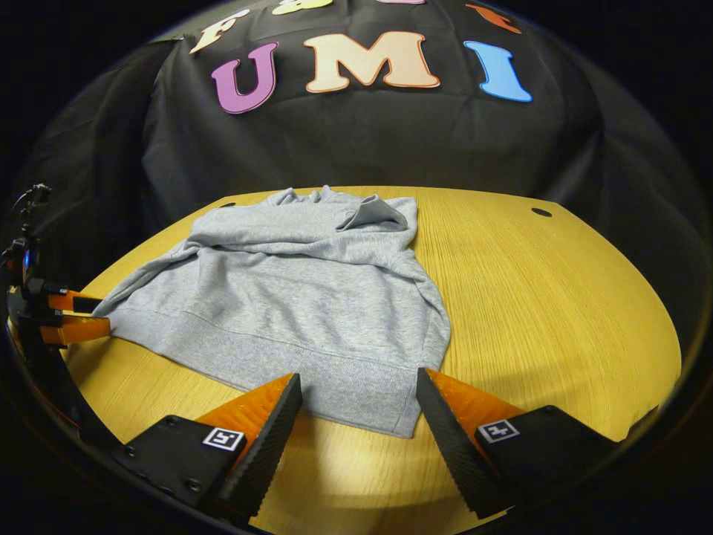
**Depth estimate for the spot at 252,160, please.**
65.9 cm

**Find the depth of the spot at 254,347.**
17.6 cm

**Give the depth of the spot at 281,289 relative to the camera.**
24.7 cm

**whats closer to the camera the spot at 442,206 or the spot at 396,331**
The spot at 396,331

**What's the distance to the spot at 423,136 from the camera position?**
53.6 cm

